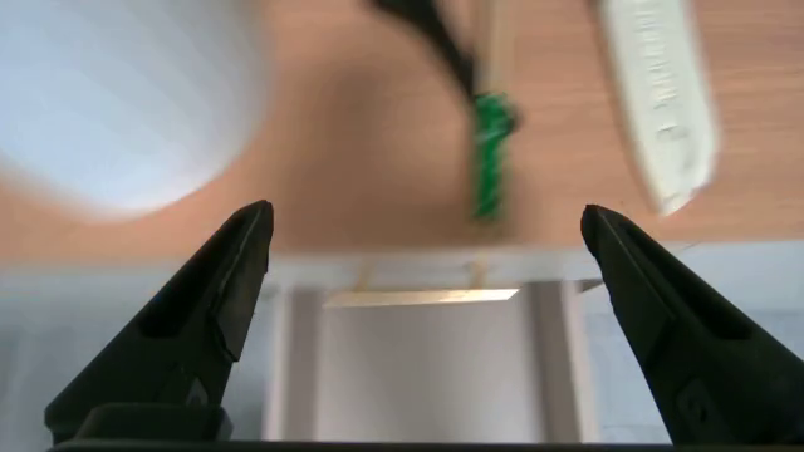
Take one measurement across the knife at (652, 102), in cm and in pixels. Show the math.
Physical size ≈ 5.4 cm
Edge pixels: (621, 110), (708, 90)
Size in the image = √((708 - 621)² + (110 - 90)²) = 89 px
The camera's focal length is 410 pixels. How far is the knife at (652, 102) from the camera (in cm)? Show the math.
Depth = focal length · physical size / size in the image = 410 · 5.4 / 89 = 24.9 cm
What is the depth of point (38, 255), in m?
0.241
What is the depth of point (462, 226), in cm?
22.3
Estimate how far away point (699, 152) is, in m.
0.224
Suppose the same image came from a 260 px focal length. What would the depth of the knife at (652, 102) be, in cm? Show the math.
Depth = focal length · physical size / size in the image = 260 · 5.4 / 89 = 15.8 cm
